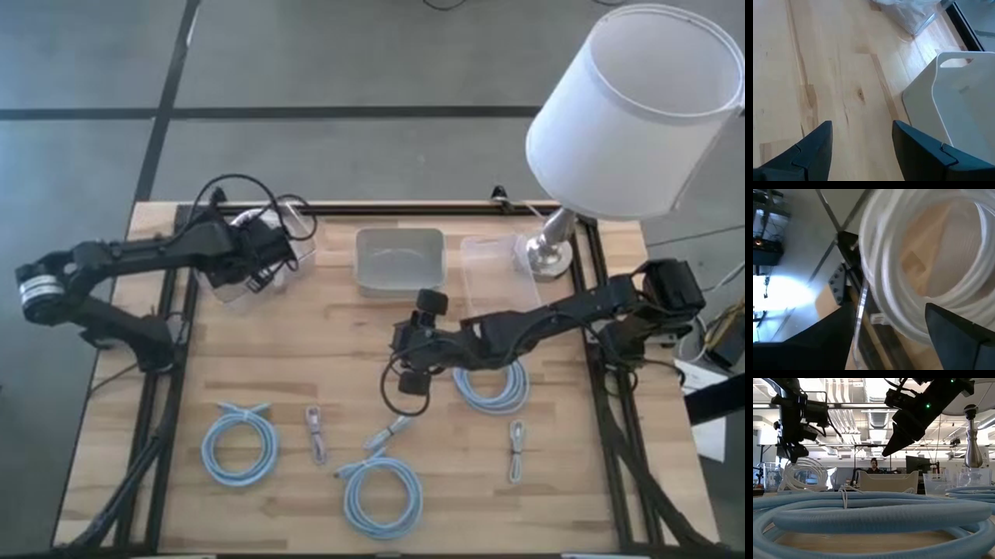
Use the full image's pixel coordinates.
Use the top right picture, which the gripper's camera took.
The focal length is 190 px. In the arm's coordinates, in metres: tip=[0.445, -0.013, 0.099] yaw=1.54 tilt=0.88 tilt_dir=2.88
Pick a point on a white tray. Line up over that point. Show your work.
White tray: at (976, 106)
Where the gripper would land: (831, 162)
Offset right in the image ≈ 0.228 m
Offset up in the image ≈ 0.094 m
Image right, in the arm's axes = (cos(yaw), sin(yaw)) = (cos(1.54), sin(1.54)) = (0.031, 1.000)
Image up, in the arm's axes = (-sin(yaw), cos(yaw)) = (-1.000, 0.031)
Move = offset right · image right + offset up · image up = 0.228 · (0.031, 1.000) + 0.094 · (-1.000, 0.031) = (-0.087, 0.231) m
New position = tip + move = (0.445, -0.013) + (-0.087, 0.231) = (0.358, 0.218) m
Distance to move = √((-0.087)² + 0.231²) = 0.247 m
Lined up before moving (within 0.02 m)? 0.247 ≥ 0.02, so no
